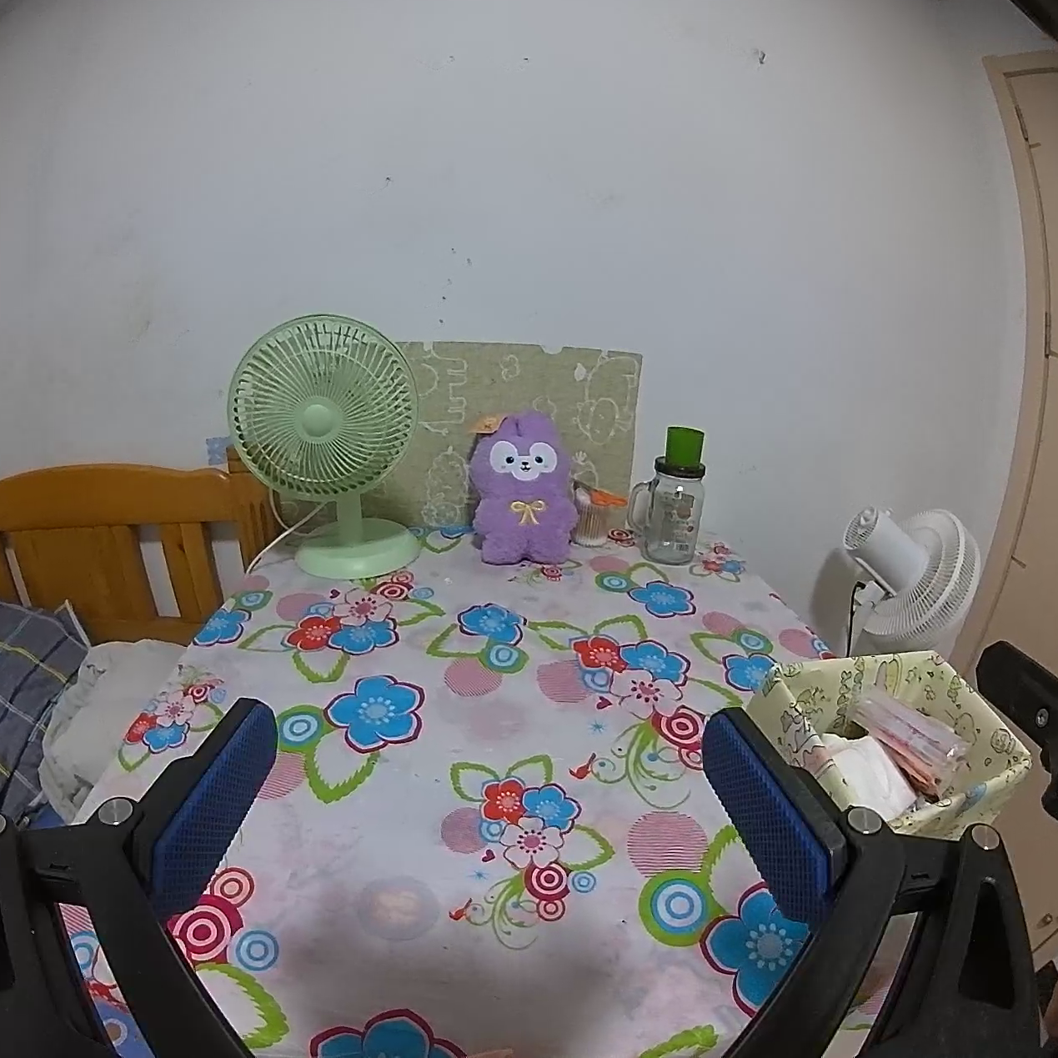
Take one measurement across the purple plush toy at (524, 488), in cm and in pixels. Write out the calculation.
Actual span ≈ 13.0 cm
Edge pixels: (476, 491), (572, 486)
Apparent span = √((572 − 476)² + (491 − 486)²) = 96 px
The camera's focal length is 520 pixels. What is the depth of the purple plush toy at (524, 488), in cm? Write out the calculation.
Distance from the camera = focal length × actual span ÷ apparent span = 520 × 13.0 ÷ 96 = 70.4 cm
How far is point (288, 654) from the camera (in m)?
0.478
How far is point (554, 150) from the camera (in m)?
0.571
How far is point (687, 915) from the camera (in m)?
0.237
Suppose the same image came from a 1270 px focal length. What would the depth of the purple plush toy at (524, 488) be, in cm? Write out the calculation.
Distance from the camera = focal length × actual span ÷ apparent span = 1270 × 13.0 ÷ 96 = 172.0 cm
